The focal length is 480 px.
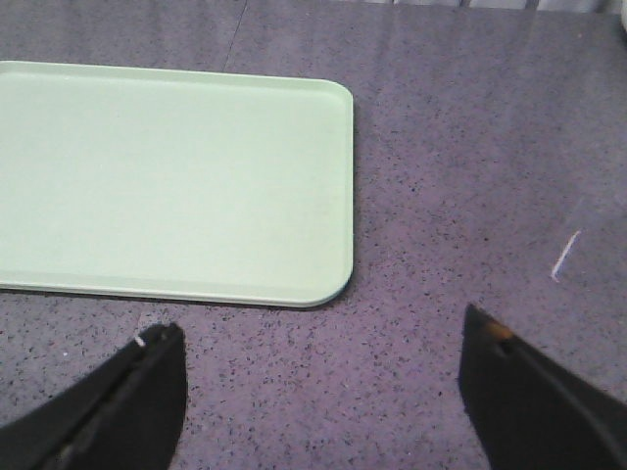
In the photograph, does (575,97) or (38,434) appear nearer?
(38,434)

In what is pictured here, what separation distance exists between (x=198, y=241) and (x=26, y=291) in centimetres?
11.2

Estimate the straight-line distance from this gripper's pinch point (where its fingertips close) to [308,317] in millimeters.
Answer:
191

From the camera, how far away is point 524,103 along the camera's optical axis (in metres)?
0.475

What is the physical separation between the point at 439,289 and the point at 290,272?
0.329ft

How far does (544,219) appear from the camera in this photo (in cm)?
36.9

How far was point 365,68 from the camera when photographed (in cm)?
51.2

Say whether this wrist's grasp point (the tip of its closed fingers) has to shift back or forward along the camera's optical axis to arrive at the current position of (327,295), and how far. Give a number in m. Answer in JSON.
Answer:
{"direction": "forward", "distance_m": 0.187}

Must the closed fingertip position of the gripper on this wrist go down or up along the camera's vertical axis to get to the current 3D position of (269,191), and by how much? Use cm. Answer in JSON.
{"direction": "up", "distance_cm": 5.7}

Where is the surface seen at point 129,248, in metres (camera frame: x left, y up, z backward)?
(0.126, -0.017, -0.337)

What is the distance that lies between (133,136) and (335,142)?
175mm

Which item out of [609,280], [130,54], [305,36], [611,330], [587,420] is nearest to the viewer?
[587,420]

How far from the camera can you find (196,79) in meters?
0.476

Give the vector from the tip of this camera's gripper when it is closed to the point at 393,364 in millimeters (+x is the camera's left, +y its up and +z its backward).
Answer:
(-46, -51, -169)

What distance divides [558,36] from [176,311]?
0.536 metres

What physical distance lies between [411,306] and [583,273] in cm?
12.5

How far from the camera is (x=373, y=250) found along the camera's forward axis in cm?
34.4

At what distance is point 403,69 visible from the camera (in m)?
0.513

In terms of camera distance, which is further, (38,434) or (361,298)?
(361,298)

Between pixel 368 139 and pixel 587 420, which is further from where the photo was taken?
pixel 368 139

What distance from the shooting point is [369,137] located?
16.99 inches

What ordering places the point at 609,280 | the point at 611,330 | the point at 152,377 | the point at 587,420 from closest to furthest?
the point at 587,420 → the point at 152,377 → the point at 611,330 → the point at 609,280

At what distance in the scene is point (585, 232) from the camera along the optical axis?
1.185 feet

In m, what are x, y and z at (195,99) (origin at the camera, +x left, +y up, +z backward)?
(0.109, 0.118, -0.459)

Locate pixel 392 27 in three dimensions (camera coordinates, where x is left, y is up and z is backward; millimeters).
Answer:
(-97, 232, -575)

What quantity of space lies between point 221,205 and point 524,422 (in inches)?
12.01

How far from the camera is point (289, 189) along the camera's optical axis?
381 millimetres
